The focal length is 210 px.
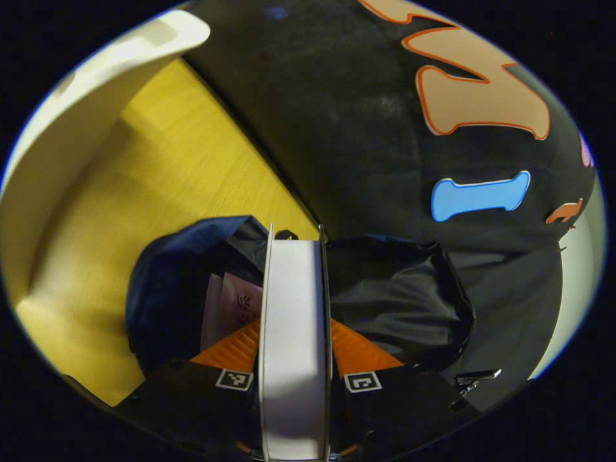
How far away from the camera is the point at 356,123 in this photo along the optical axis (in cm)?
29.8

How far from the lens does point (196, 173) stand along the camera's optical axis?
27.0cm

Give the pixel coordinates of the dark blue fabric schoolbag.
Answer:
[171, 282]

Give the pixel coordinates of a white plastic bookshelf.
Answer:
(81, 109)

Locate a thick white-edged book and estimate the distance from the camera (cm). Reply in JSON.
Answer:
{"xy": [294, 308], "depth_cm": 11.0}

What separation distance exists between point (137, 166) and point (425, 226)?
63.3 centimetres

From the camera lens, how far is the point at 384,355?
8.3cm

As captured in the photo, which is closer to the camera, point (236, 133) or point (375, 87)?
point (375, 87)

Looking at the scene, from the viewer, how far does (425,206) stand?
440mm

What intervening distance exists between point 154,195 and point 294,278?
8.64 inches

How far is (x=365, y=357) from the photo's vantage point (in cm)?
8.4

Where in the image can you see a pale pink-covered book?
(232, 308)

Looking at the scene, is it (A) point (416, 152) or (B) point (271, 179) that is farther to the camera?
(B) point (271, 179)

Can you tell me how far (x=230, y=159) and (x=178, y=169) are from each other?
0.388 feet

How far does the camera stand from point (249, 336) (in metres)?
0.106

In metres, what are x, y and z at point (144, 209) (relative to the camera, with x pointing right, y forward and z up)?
(-0.196, 0.188, 0.031)

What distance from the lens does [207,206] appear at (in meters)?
0.291

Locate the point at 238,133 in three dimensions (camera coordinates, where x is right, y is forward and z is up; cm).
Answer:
(-13.7, 35.2, 22.2)

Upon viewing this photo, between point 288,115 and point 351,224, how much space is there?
0.375 metres

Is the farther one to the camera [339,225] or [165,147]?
[339,225]

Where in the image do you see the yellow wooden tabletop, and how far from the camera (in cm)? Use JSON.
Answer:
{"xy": [165, 173], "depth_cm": 21.8}

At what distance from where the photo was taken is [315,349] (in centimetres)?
9.2
